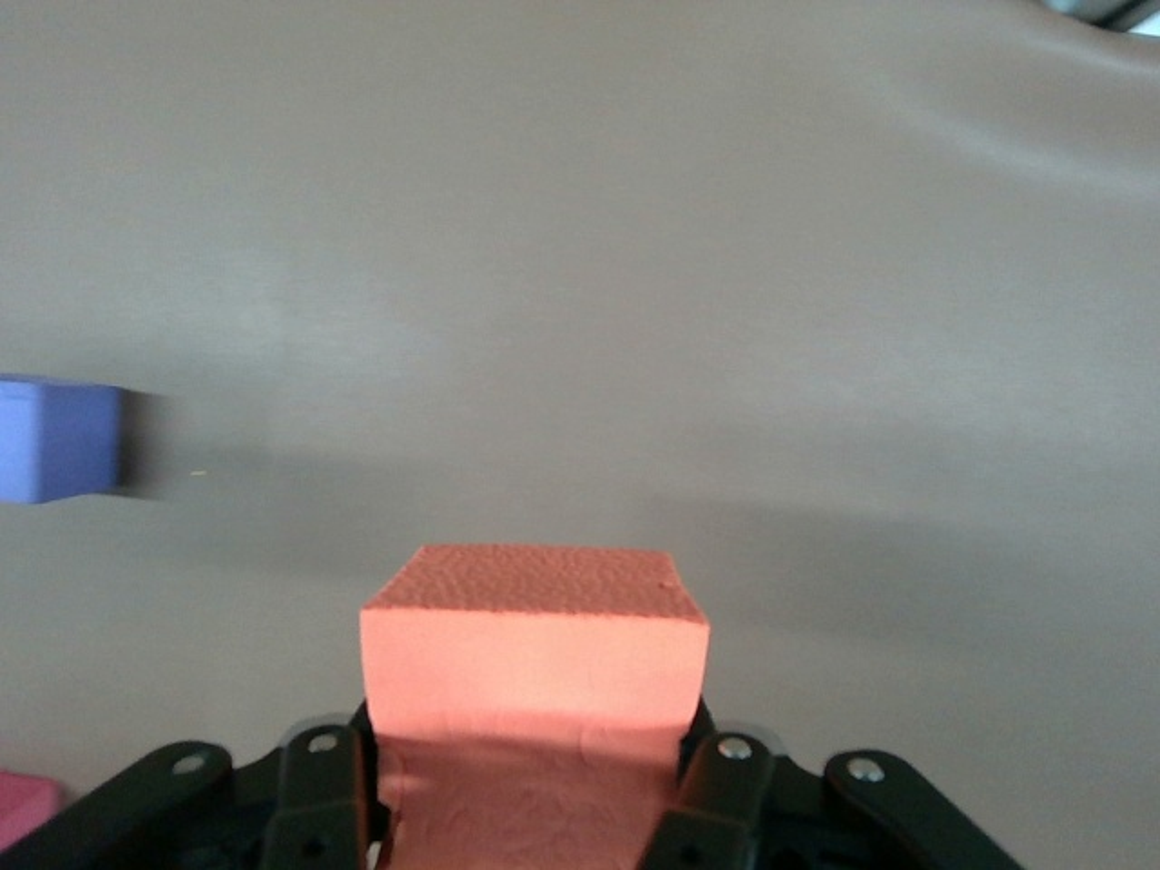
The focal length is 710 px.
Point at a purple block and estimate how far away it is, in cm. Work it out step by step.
Pixel: (58, 425)
Opposite edges: (59, 381), (59, 497)
Size in the image = 497 − 381 = 116 px
Actual size ≈ 6.0 cm
Distance from the camera = focal length × actual size ÷ size in the image = 710 × 6.0 ÷ 116 = 36.7 cm
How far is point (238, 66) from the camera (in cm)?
37.8
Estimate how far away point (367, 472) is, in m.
0.397
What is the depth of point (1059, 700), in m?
0.405
